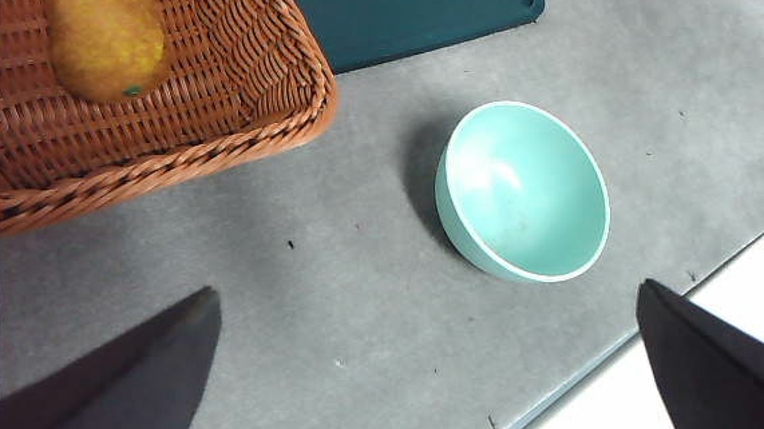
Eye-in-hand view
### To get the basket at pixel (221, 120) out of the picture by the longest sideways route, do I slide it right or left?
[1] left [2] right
2

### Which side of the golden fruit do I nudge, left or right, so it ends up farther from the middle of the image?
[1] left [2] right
2

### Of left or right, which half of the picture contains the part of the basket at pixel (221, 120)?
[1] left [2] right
1

